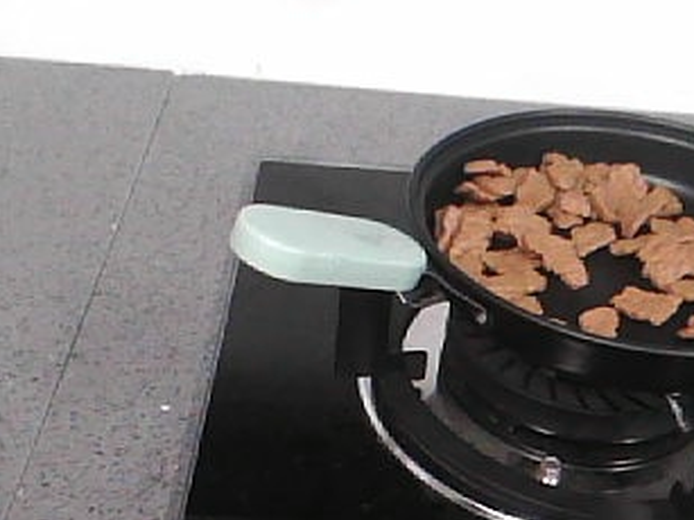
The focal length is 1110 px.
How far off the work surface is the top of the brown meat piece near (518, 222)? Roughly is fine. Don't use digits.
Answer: Eight centimetres.
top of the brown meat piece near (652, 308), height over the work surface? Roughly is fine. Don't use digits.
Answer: Seven centimetres.
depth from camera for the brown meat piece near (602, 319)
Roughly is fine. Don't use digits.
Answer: Thirty-eight centimetres.
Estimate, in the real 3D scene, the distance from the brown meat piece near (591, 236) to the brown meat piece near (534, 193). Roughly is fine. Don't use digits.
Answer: Three centimetres.
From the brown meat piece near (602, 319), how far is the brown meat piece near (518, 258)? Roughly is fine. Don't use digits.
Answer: Five centimetres.
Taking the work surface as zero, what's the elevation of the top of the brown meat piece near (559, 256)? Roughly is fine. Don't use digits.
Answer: Eight centimetres.
